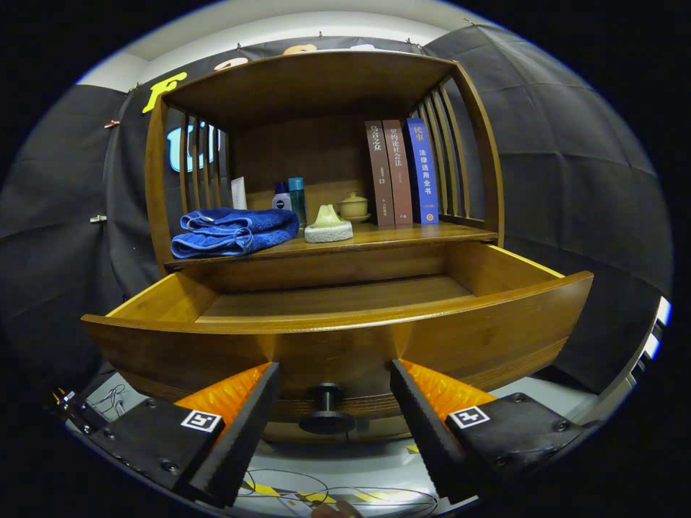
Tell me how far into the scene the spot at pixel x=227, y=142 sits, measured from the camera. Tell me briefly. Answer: 53.9 cm, roughly.
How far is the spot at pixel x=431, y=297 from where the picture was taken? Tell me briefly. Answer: Roughly 36.6 cm from the viewpoint.
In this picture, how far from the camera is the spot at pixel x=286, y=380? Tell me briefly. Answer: Estimated at 13.1 cm.
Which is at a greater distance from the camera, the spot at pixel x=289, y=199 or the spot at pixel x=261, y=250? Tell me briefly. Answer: The spot at pixel x=289, y=199 sits farther back.
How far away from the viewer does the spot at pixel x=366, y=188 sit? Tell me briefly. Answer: I'd say 61.9 cm.
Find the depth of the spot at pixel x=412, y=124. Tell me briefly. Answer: Its depth is about 40.3 cm.
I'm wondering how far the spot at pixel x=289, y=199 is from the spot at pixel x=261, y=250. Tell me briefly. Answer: ~28.1 cm
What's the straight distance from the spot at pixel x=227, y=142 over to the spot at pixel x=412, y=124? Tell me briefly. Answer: About 50.2 cm, straight-line.
